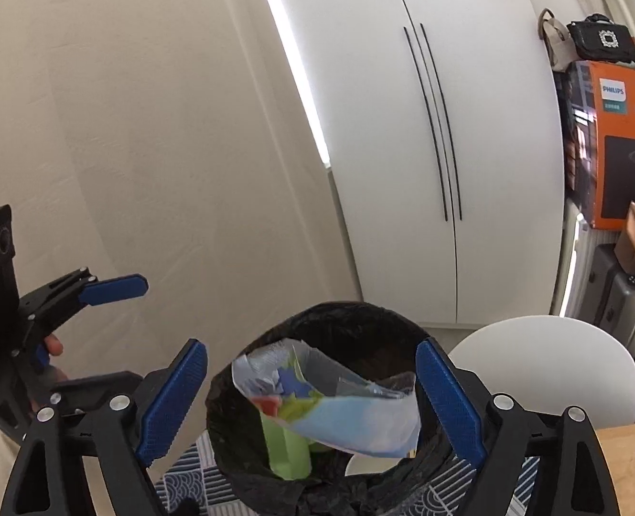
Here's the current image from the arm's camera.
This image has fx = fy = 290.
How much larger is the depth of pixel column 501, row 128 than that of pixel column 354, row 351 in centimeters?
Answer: 46.8
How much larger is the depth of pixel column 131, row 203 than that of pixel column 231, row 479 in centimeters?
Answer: 33.7
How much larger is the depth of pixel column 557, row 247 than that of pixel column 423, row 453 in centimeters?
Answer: 76.2
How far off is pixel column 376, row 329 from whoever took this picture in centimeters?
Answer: 34.0
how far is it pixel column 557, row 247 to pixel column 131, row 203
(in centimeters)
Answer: 145.3
